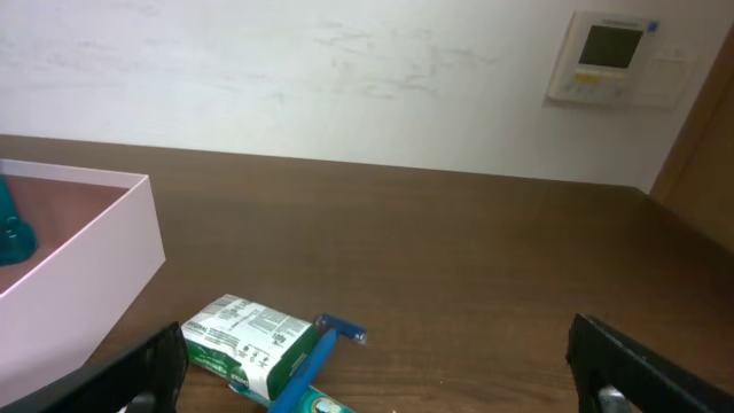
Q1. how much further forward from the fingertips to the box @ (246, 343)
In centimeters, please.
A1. roughly 11.4 centimeters

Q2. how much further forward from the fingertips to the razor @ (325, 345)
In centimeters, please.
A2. roughly 13.0 centimeters

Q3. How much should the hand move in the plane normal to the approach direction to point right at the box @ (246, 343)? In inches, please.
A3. left: 3.1 inches and down: 4.6 inches

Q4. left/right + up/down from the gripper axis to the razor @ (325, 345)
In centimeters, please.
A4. left: 2.9 centimeters and down: 13.3 centimeters

